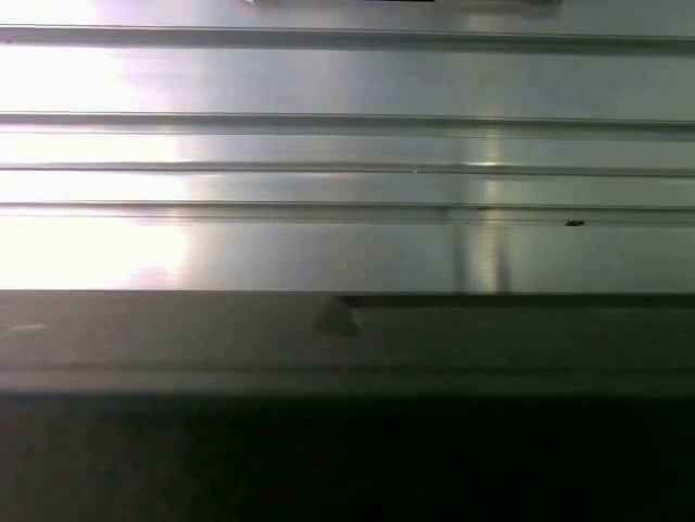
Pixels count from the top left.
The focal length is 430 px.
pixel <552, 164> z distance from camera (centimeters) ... 20.1
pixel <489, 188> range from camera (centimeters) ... 20.1
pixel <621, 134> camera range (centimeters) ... 20.1
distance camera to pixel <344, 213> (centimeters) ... 20.4
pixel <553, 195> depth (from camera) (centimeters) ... 20.2
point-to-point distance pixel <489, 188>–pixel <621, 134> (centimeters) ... 6.8
